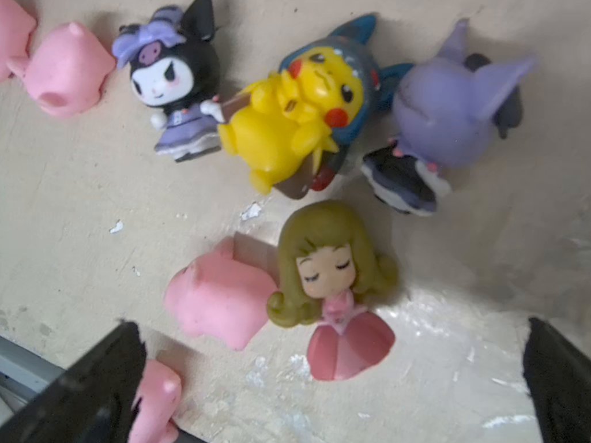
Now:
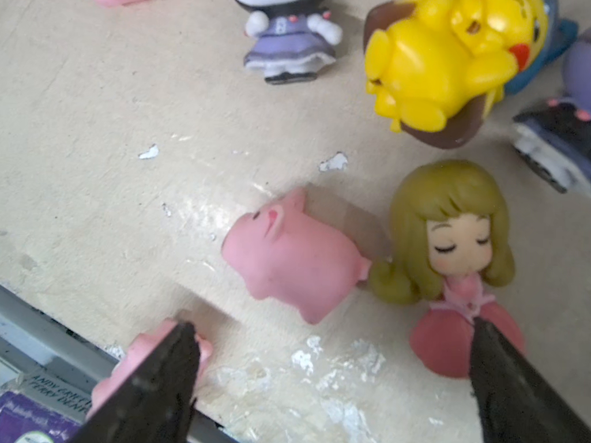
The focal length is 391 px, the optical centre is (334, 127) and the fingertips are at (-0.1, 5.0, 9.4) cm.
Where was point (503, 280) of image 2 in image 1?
[383, 291]
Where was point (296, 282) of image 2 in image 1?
[215, 319]
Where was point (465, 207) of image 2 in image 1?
[320, 242]
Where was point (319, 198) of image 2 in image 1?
[244, 243]
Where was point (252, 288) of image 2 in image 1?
[186, 329]
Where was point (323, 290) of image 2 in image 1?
[239, 322]
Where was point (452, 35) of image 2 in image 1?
[278, 113]
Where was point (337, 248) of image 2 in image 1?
[249, 285]
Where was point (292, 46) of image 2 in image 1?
[185, 133]
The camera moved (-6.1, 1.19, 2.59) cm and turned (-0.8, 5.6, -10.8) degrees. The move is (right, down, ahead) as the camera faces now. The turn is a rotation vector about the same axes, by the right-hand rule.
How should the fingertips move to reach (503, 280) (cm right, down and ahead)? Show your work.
Same point in image 1: (383, 291)
Lens distortion: small
With the camera's turn undone = (383, 291) rotated by (0.8, -5.6, 10.8) degrees = (314, 287)
Parallax in x = 314 - 503 = -189 px
Pixels from centre = 314 - 334 = -20 px
Depth = (focal length × move right - pixels from centre × move ahead) / parallax = (391 × (-6.1) - (-20) × 2.59) / (-189) = (-2385.1 - (-51.8)) / (-189) = -2333.3 / (-189) = 12.3 cm
Right of the camera ≈ 5.4 cm
Down from the camera ≈ 4.5 cm
From the fingertips = (right, down, depth) - fingertips = (5.4, 4.5, 12.3) - (-0.1, 5.0, 9.4) = (5.5, -0.5, 2.9) cm
Would closing now pinch that exact spot? no
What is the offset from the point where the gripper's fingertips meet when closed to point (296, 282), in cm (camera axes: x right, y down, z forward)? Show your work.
Same point in image 1: (215, 319)
Lens distortion: small
With the camera's turn undone = (215, 319) rotated by (0.8, -5.6, 10.8) degrees = (138, 290)
Parallax in x = 138 - 296 = -158 px
Pixels from centre = 138 - 334 = -196 px
Depth = (focal length × move right - pixels from centre × move ahead) / parallax = (391 × (-6.1) - (-196) × 2.59) / (-158) = (-2385.1 - (-507.64)) / (-158) = -1877.46 / (-158) = 11.9 cm
Right of the camera ≈ -1.2 cm
Down from the camera ≈ 4.4 cm
From the fingertips = (right, down, depth) - fingertips = (-1.2, 4.4, 11.9) - (-0.1, 5.0, 9.4) = (-1.1, -0.6, 2.5) cm
Would closing now pinch that exact spot? no
